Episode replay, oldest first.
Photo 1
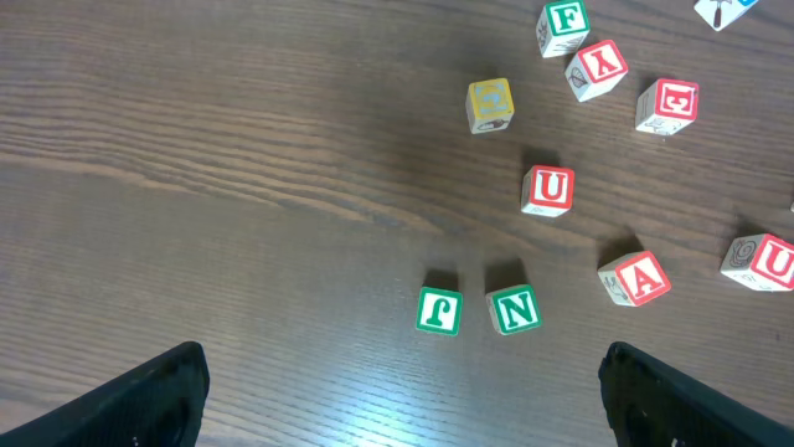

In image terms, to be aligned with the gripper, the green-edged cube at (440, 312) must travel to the left.
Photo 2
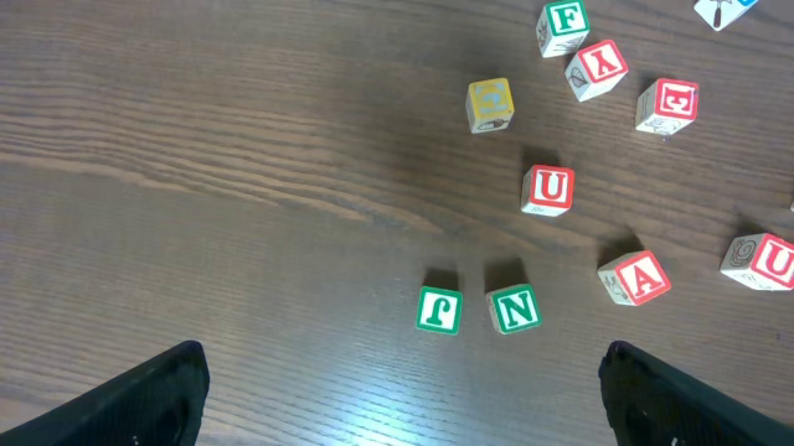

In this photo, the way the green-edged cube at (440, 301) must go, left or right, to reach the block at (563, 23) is right.
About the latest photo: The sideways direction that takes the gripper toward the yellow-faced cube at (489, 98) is right.
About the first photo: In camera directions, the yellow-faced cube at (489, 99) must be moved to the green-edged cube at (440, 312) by 4.1 cm left, 15.8 cm down and 2.4 cm back.
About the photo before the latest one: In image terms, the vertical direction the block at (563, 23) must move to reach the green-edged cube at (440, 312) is down.
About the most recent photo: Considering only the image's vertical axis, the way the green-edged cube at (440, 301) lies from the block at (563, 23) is down.
